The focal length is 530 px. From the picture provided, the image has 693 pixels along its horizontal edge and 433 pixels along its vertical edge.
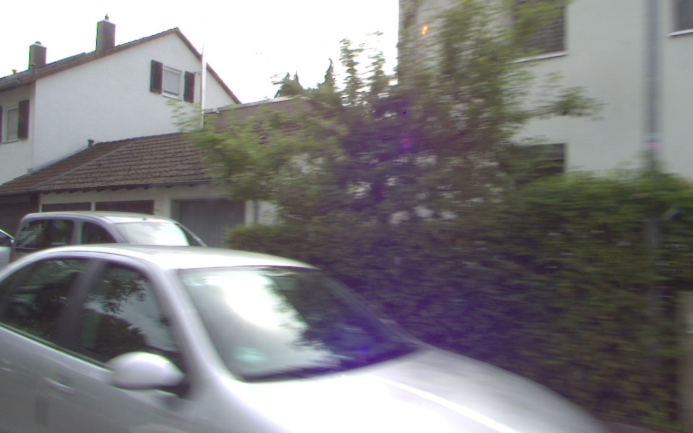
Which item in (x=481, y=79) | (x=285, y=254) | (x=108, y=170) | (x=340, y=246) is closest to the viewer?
(x=481, y=79)

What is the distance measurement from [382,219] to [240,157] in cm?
188

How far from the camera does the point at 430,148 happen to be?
5.82 meters

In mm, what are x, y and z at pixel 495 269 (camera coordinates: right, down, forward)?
(1383, 470, 4835)

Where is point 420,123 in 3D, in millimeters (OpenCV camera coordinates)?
(901, -1074, 6329)

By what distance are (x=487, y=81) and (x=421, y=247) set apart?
5.34 feet

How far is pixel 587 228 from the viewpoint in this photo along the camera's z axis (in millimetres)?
4180

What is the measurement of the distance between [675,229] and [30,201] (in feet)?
52.6

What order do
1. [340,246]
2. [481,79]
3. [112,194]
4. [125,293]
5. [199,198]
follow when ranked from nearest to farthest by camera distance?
[125,293] → [481,79] → [340,246] → [199,198] → [112,194]

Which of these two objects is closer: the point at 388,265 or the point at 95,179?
the point at 388,265

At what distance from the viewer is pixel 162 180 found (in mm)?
11854

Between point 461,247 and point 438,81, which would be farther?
point 438,81

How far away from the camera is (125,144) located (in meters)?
17.7

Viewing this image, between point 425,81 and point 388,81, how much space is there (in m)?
0.79

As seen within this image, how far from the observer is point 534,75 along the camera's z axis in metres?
5.11

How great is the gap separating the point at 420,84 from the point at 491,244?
159 cm

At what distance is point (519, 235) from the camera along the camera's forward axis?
185 inches

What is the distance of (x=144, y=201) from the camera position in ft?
41.6

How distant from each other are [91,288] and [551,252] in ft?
11.2

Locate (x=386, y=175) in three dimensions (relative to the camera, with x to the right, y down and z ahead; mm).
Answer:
(457, -441, 5877)

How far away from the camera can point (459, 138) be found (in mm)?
5466

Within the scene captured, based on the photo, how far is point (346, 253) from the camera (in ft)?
18.3

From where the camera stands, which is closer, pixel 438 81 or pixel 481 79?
pixel 481 79
